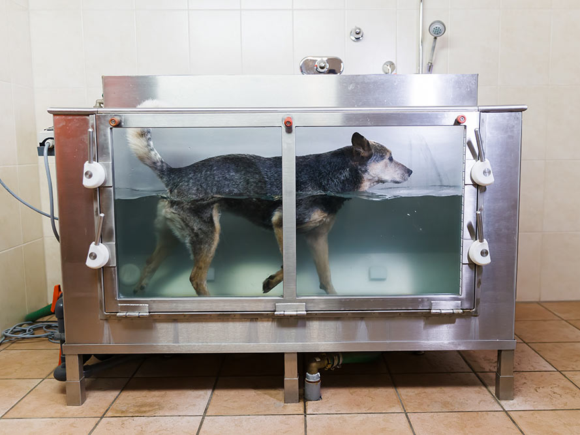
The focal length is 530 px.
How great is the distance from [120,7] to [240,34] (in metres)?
0.53

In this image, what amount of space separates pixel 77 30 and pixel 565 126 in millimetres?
2254

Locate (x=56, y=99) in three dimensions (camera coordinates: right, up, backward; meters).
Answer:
(-1.05, 0.53, -2.40)

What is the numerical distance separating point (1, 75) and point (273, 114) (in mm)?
1331

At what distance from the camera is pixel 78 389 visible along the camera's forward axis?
159 centimetres

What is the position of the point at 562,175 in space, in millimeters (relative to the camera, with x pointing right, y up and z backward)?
(1279, 199, -2482)

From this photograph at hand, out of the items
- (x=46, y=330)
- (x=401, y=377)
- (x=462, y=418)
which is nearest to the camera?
(x=462, y=418)

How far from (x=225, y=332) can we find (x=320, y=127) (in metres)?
0.66

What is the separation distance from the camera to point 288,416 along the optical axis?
59.5 inches

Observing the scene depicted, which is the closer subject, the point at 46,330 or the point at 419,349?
the point at 419,349

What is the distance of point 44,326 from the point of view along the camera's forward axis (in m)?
2.27

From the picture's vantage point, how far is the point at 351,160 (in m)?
1.52

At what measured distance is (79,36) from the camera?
2354 mm

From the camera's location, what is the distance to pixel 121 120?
149 cm

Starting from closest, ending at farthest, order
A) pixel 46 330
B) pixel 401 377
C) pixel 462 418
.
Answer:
1. pixel 462 418
2. pixel 401 377
3. pixel 46 330

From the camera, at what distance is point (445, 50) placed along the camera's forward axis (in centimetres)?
237

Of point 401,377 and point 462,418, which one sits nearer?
point 462,418

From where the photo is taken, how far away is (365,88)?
158 centimetres

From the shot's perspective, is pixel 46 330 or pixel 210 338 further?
pixel 46 330

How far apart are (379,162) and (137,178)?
0.69 meters

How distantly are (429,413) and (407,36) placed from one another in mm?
1610

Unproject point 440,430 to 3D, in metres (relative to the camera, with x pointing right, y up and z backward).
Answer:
(0.40, -0.57, -1.42)

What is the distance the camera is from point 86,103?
240 centimetres
